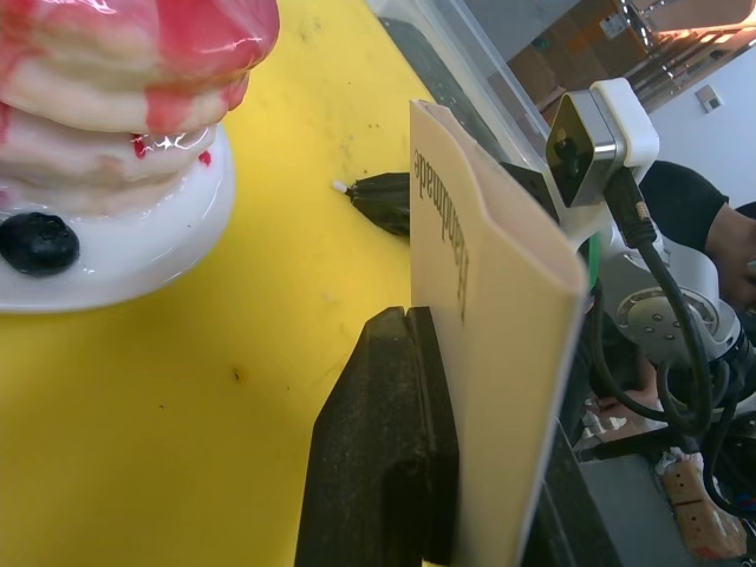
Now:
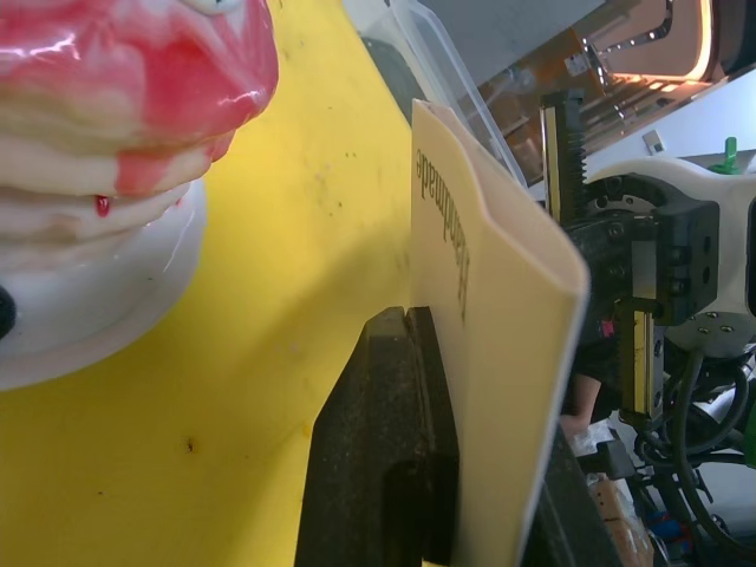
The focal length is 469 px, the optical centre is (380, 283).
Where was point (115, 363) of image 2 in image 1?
[166, 301]
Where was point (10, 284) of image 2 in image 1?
[72, 223]
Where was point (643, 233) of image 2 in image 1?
moved
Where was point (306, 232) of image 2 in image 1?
[335, 196]
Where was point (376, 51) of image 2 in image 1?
[394, 30]
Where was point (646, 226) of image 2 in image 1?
moved
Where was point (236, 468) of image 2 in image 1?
[280, 395]
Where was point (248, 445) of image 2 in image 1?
[290, 377]
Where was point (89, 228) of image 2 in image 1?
[131, 171]
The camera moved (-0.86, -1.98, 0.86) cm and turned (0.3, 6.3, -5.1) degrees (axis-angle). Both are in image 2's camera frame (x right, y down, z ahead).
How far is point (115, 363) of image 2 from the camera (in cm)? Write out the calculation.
Same point in image 1: (166, 301)
Lens distortion: small
Without the rotation = (166, 301) rotated by (-0.3, -6.3, 5.1) degrees = (99, 282)
Parallax in y = 282 - 363 = -81 px
Pixels from centre = 282 - 283 = -1 px
Depth = (focal length * move down - pixels from centre * move ahead) / parallax = (469 * (-1.98) - (-1) * 0.86) / (-81) = (-928.62 - (-0.86)) / (-81) = -927.76 / (-81) = 11.5 cm
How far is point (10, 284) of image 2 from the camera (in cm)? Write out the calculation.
Same point in image 1: (72, 223)
Lens distortion: too large to triangulate
Depth ~ 8.8 cm
